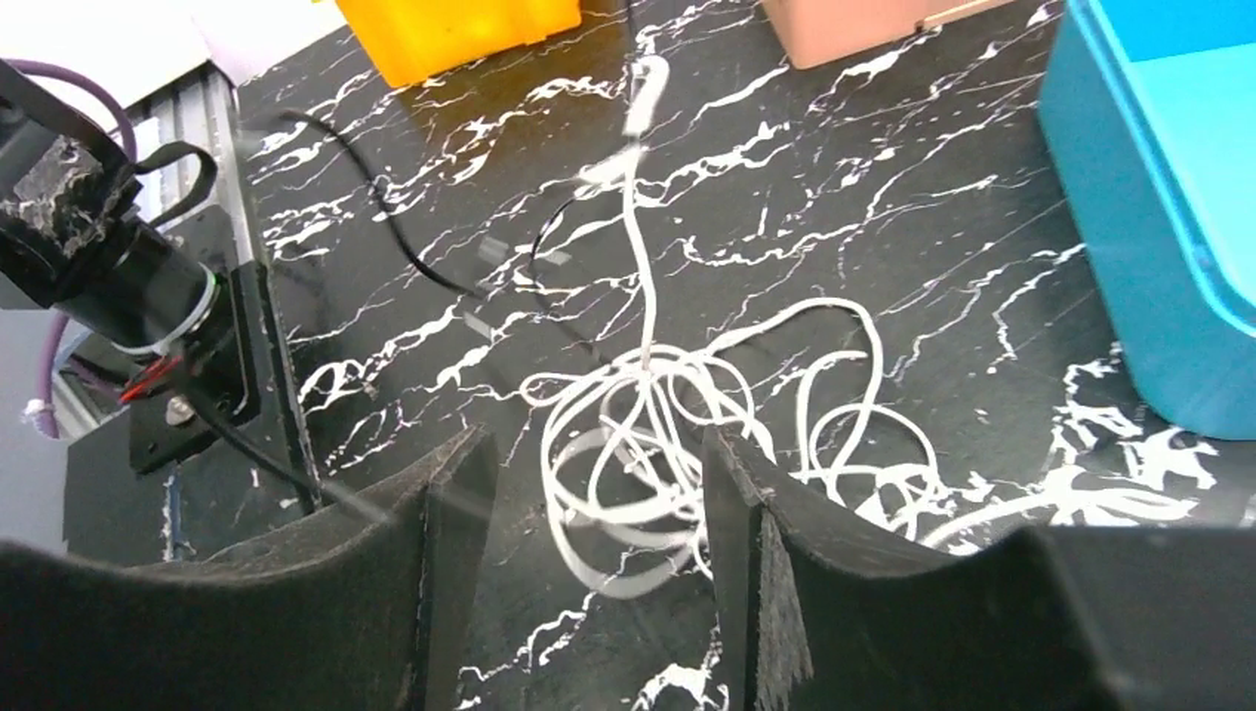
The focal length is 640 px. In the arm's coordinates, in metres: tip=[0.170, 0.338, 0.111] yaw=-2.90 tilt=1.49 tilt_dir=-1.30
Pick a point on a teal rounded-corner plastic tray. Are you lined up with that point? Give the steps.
Teal rounded-corner plastic tray: pixel (1157, 211)
Spot straight below the gripper: (684, 564)
Error right in the image ≈ 0.164 m
Error up in the image ≈ 0.077 m
Image right, in the arm's axes = (cos(yaw), sin(yaw)) = (cos(-2.90), sin(-2.90)) = (-0.971, -0.239)
Image up, in the arm's axes = (-sin(yaw), cos(yaw)) = (0.239, -0.971)
Move = error right · image right + error up · image up = 0.164 · (-0.971, -0.239) + 0.077 · (0.239, -0.971) = (-0.141, -0.114) m
Goal = tip + move = (0.170, 0.338) + (-0.141, -0.114) = (0.029, 0.224) m
Distance to move = √((-0.141)² + (-0.114)²) = 0.181 m
Lined up (within 0.02 m)? 0.181 ≥ 0.02, so no
